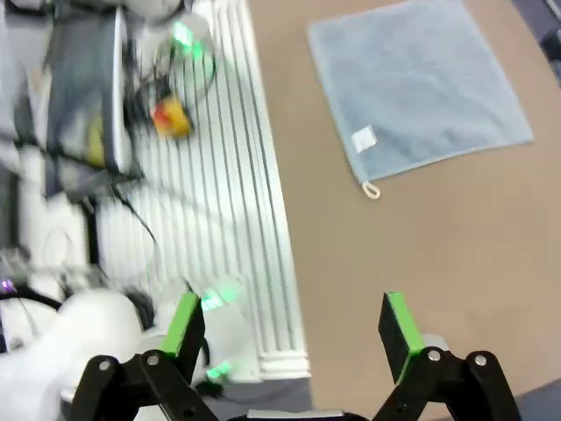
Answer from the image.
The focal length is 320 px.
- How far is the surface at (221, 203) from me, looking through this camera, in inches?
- 27.5 inches.
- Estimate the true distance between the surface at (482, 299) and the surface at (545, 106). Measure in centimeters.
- 37.6 centimeters.
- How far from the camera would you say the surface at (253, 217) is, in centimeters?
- 67.5 centimeters.
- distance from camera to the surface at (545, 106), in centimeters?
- 42.0 centimeters.
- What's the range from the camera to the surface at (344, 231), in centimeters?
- 49.5 centimeters.
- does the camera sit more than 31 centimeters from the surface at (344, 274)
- Yep.
